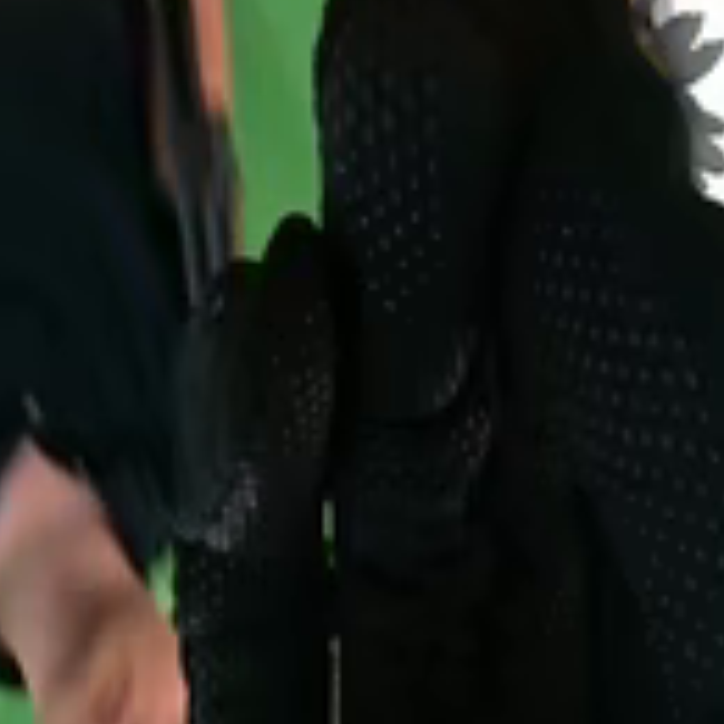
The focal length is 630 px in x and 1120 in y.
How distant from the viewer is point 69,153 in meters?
0.624

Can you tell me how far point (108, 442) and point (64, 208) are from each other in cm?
13.8

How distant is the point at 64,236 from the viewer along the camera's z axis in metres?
0.626

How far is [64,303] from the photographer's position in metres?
0.634

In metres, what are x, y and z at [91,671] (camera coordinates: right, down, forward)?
(-0.261, 0.171, 0.650)

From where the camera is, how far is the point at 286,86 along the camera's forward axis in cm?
123.9

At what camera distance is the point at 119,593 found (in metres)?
0.680

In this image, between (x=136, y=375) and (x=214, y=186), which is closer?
(x=214, y=186)

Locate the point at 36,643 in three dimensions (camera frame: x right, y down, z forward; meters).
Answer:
(-0.315, 0.156, 0.657)

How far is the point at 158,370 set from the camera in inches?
26.72

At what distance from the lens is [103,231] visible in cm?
63.8

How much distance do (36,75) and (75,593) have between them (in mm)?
278

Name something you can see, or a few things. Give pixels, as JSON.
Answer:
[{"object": "flower", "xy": [693, 64]}]

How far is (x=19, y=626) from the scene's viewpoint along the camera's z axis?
66.1 cm

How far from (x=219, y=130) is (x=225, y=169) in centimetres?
1.2

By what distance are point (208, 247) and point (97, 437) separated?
0.360m
